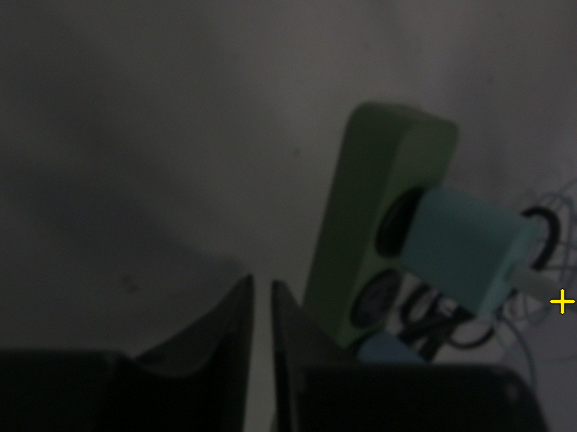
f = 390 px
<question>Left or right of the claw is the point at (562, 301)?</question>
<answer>My answer: right.</answer>
